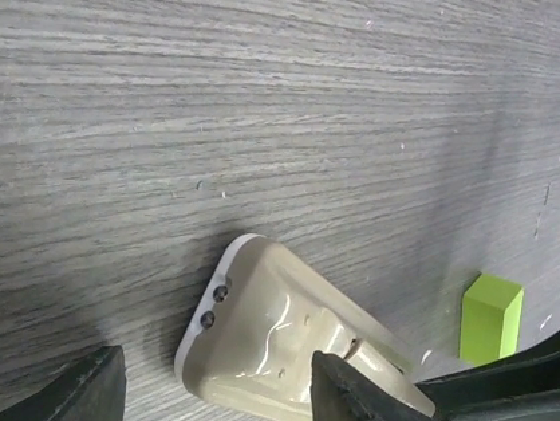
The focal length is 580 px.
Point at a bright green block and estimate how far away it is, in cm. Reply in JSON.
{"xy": [495, 294], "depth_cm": 31.6}
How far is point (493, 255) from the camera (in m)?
0.335
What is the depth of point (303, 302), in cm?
17.1
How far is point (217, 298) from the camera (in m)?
0.163
